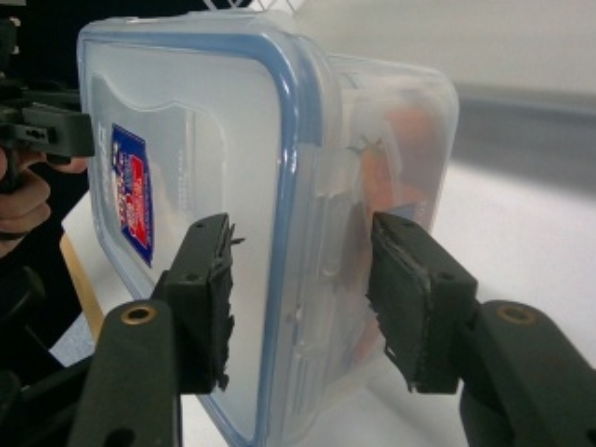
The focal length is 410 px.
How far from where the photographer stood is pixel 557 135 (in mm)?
203

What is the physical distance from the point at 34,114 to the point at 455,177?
0.228 metres

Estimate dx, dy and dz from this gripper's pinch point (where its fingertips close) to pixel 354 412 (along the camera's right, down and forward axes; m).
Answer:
(0.026, 0.079, 0.076)

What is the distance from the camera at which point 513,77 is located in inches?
8.64

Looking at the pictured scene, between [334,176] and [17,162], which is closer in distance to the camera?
[334,176]

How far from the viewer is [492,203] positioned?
205 millimetres

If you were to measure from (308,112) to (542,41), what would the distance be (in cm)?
20.0

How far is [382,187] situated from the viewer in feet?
0.334

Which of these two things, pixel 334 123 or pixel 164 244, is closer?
pixel 334 123

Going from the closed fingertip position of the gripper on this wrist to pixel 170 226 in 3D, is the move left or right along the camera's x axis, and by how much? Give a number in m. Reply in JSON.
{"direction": "left", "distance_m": 0.056}

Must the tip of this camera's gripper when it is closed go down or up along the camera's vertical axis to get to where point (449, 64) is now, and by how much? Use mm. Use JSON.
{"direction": "up", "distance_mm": 104}

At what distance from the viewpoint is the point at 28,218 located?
0.890 feet

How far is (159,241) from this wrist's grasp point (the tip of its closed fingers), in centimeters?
9.8

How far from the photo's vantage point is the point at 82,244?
1.404ft

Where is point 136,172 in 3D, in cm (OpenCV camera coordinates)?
(-7.7, -2.5, 18.7)

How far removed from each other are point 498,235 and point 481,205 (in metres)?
0.019

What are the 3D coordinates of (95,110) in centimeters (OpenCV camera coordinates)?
(-11.3, -6.3, 21.6)

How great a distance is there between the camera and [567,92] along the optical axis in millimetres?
199

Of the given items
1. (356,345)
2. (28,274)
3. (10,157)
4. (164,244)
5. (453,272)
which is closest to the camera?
(453,272)

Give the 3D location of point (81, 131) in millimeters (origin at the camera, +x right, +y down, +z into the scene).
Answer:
(-115, -49, 205)

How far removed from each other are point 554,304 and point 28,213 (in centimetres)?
31.2

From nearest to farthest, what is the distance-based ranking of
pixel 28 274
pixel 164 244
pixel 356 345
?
1. pixel 356 345
2. pixel 164 244
3. pixel 28 274

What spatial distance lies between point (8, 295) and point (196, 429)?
283 millimetres

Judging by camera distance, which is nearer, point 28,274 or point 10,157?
point 10,157

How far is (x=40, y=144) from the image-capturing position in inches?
8.26

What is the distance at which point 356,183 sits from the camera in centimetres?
9.3
